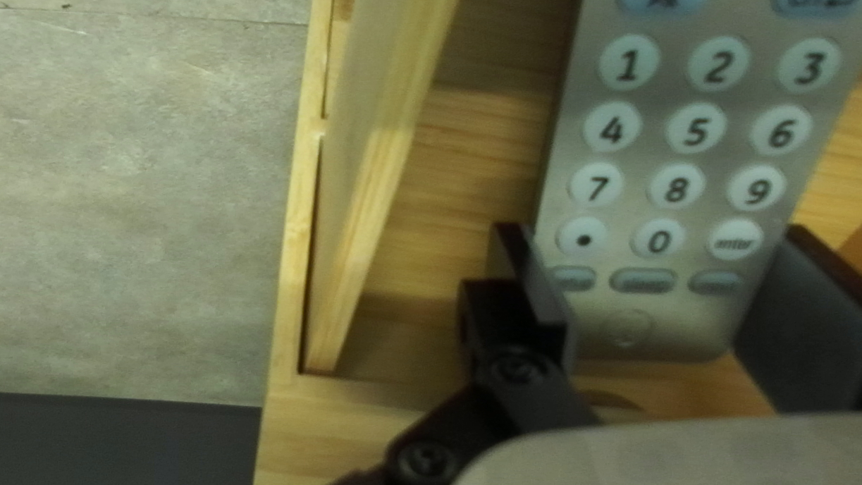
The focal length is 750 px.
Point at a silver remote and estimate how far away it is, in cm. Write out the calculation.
Position in the image: (698, 170)
Edges: (566, 67), (833, 125)
Span in pixels = sqrt((833 - 566)^2 + (125 - 67)^2) = 273 px
Physical span: about 4.8 cm
Distance from the camera = focal length * physical span / span in pixels = 750 * 4.8 / 273 = 13.2 cm
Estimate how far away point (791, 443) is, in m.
0.079
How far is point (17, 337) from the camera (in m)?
0.457
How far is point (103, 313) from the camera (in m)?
0.431
